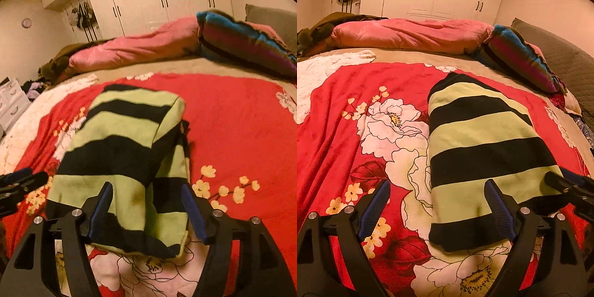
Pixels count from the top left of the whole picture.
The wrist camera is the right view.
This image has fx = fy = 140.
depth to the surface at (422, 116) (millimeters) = 263
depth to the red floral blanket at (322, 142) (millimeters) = 168
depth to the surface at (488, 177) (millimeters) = 147
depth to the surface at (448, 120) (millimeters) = 189
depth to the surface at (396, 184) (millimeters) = 177
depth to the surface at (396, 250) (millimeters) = 123
